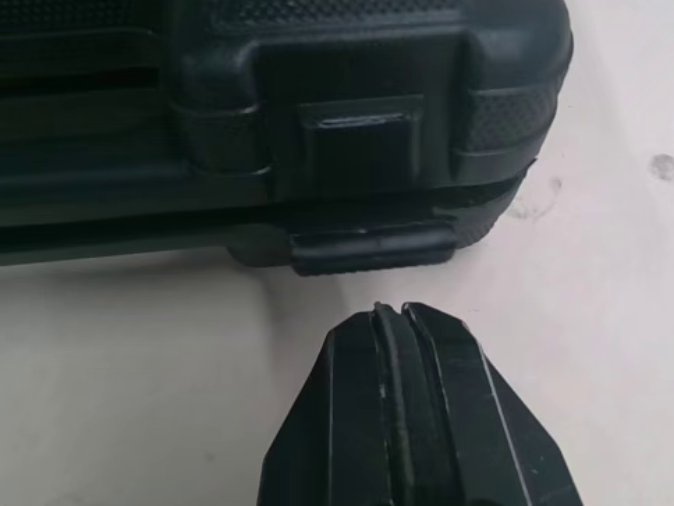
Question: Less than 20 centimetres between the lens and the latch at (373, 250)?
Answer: Yes.

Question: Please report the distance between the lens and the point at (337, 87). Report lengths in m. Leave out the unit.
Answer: 0.075

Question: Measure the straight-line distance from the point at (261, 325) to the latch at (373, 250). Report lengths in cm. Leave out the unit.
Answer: 3.6

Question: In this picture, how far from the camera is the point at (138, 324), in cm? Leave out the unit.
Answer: 11.8

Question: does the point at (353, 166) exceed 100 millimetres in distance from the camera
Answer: No.

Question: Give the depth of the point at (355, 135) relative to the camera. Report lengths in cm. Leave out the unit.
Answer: 7.9

